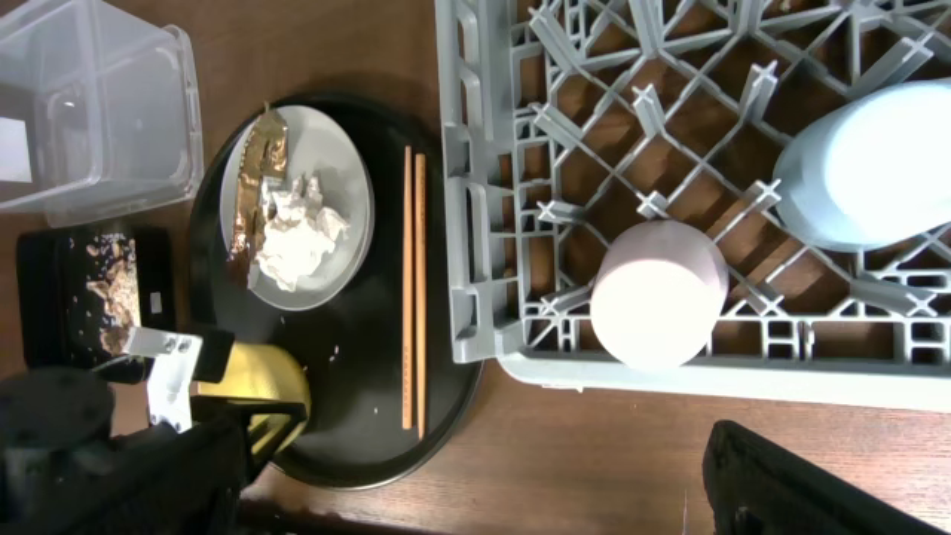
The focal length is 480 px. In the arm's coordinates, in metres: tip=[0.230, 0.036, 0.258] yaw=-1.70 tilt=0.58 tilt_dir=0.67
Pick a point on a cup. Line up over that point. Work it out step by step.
Cup: pixel (661, 283)
Spot straight below the gripper: (610, 326)
Offset right in the image ≈ 0.024 m
Offset up in the image ≈ 0.023 m
Image right, in the arm's axes = (cos(yaw), sin(yaw)) = (cos(-1.70), sin(-1.70)) = (-0.129, -0.992)
Image up, in the arm's axes = (-sin(yaw), cos(yaw)) = (0.992, -0.129)
Move = offset right · image right + offset up · image up = 0.024 · (-0.129, -0.992) + 0.023 · (0.992, -0.129) = (0.020, -0.027) m
New position = tip + move = (0.230, 0.036) + (0.020, -0.027) = (0.250, 0.009) m
Distance to move = √(0.020² + (-0.027)²) = 0.034 m
Lined up already (within 0.02 m)? 0.034 ≥ 0.02, so no
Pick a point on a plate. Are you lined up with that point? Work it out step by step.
Plate: pixel (321, 150)
Spot straight below the gripper: (610, 326)
Offset right in the image ≈ -0.278 m
Offset up in the image ≈ 0.130 m
Image right, in the arm's axes = (cos(yaw), sin(yaw)) = (cos(-1.70), sin(-1.70)) = (-0.129, -0.992)
Image up, in the arm's axes = (-sin(yaw), cos(yaw)) = (0.992, -0.129)
Move = offset right · image right + offset up · image up = -0.278 · (-0.129, -0.992) + 0.130 · (0.992, -0.129) = (0.165, 0.259) m
New position = tip + move = (0.230, 0.036) + (0.165, 0.259) = (0.395, 0.295) m
Distance to move = √(0.165² + 0.259²) = 0.307 m
Lined up (within 0.02 m)? 0.307 ≥ 0.02, so no
